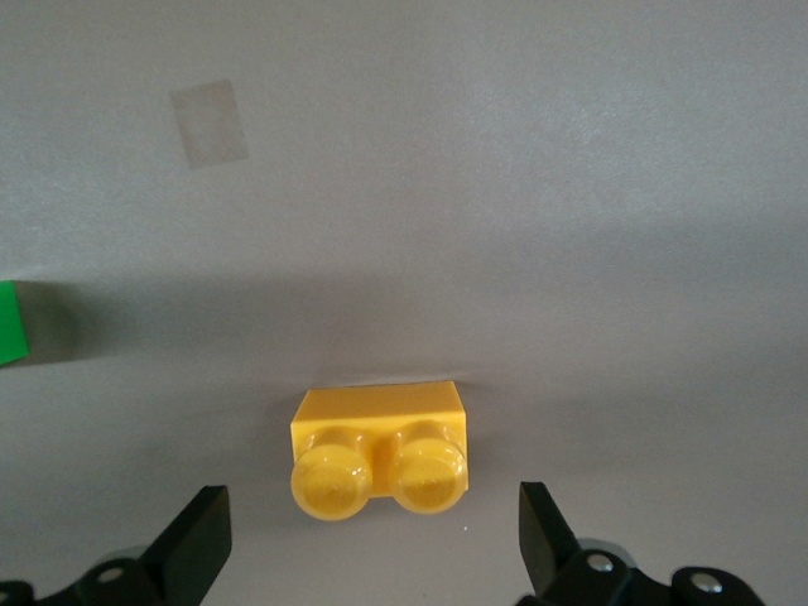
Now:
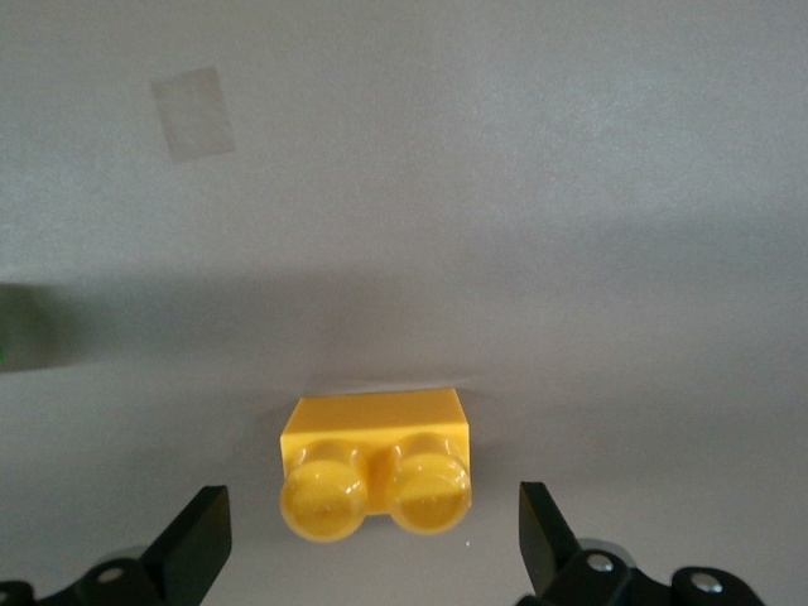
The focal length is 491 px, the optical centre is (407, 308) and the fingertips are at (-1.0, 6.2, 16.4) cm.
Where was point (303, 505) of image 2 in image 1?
[312, 486]
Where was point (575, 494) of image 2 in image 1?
[569, 483]
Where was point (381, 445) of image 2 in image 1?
[384, 432]
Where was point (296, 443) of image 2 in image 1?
[304, 430]
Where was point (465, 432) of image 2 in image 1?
[462, 420]
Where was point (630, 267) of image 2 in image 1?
[618, 267]
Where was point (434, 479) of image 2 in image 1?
[434, 462]
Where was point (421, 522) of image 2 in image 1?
[421, 501]
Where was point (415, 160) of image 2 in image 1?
[417, 167]
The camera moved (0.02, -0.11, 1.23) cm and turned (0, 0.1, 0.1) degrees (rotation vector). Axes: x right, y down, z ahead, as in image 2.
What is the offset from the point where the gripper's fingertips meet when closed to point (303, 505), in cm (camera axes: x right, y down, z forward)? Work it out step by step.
In image 1: (312, 486)
Lens distortion: small
With the camera's turn undone = (312, 486) rotated by (0, -0.1, -0.1) degrees = (311, 486)
Shift in y = 486 - 505 = -19 px
Pixels from centre = 486 - 308 = 178 px
Depth = (focal length * move down - pixels from centre * move ahead) / shift = (491 * (-0.11) - 178 * 1.23) / (-19) = (-54.01 - 218.94) / (-19) = -272.95 / (-19) = 14.4 cm
Right of the camera = (x - centre x) * depth / focal length = (303 - 407) * 14.4 / 491 = -3.1 cm
Down from the camera = (y - centre y) * depth / focal length = (505 - 308) * 14.4 / 491 = 5.8 cm
From the fingertips = (right, down, depth) - fingertips = (-3.1, 5.8, 14.4) - (-1.0, 6.2, 16.4) = (-2.1, -0.4, -2.0) cm
Would closing now pinch that exact spot? maybe
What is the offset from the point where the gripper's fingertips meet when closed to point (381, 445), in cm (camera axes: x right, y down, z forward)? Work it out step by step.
In image 1: (384, 432)
Lens distortion: small
With the camera's turn undone = (384, 432) rotated by (0, -0.1, -0.1) degrees = (383, 432)
Shift in y = 432 - 445 = -13 px
Pixels from centre = 432 - 308 = 124 px
Depth = (focal length * move down - pixels from centre * move ahead) / shift = (491 * (-0.11) - 124 * 1.23) / (-13) = (-54.01 - 152.52) / (-13) = -206.53 / (-13) = 15.9 cm
Right of the camera = (x - centre x) * depth / focal length = (381 - 407) * 15.9 / 491 = -0.8 cm
Down from the camera = (y - centre y) * depth / focal length = (445 - 308) * 15.9 / 491 = 4.4 cm
From the fingertips = (right, down, depth) - fingertips = (-0.8, 4.4, 15.9) - (-1.0, 6.2, 16.4) = (0.2, -1.8, -0.5) cm
Would closing now pinch that exact spot? no
